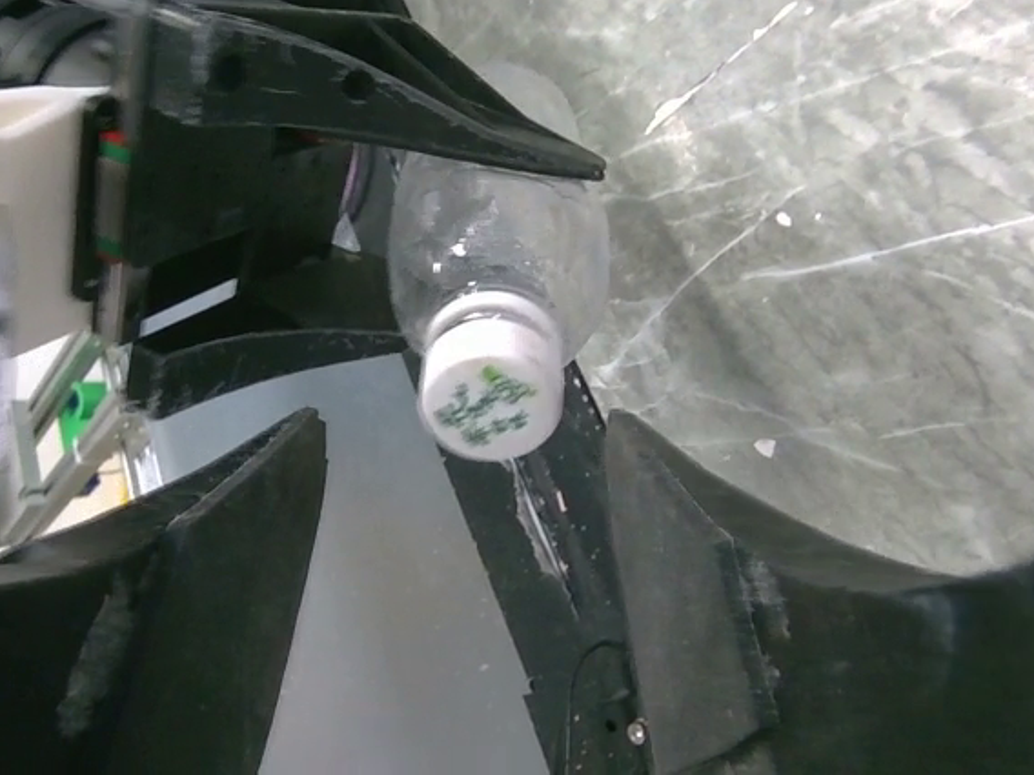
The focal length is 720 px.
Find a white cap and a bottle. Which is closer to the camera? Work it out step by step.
White cap: at (490, 375), depth ~ 14.3 cm
Bottle: at (499, 255), depth ~ 16.7 cm
Depths: 14.3 < 16.7
Answer: white cap
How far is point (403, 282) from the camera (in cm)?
19.0
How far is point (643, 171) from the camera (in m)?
0.381
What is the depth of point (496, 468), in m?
0.434
